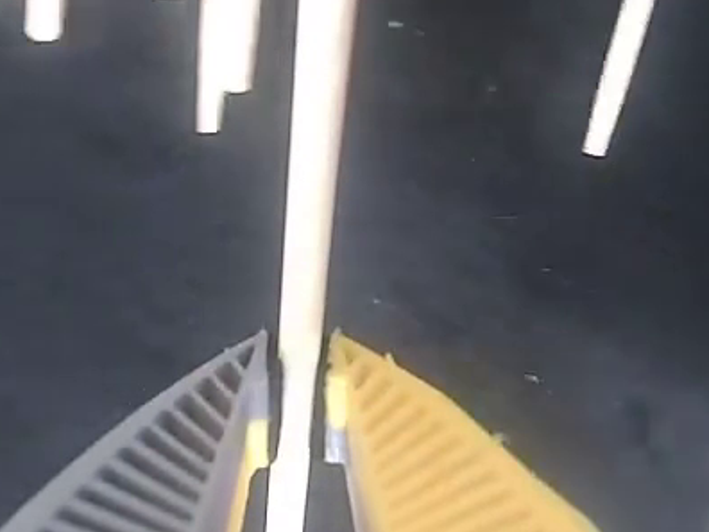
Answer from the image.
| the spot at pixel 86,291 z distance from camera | 21.4 cm |
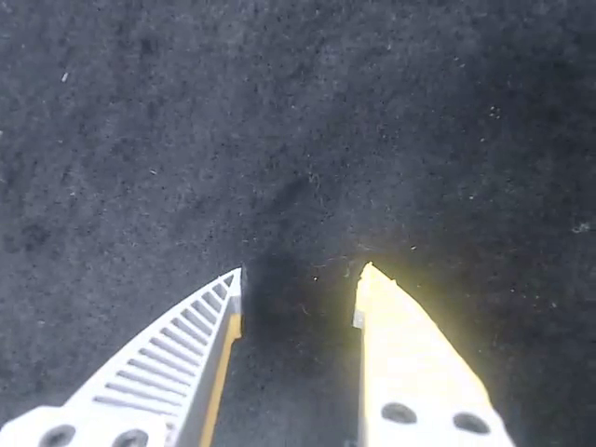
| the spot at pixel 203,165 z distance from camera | 13.2 cm |
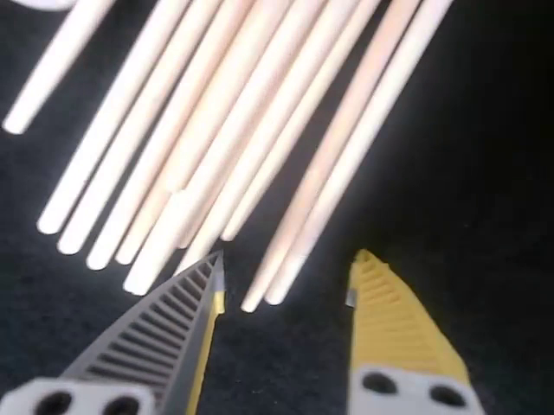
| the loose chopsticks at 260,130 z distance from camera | 11.2 cm |
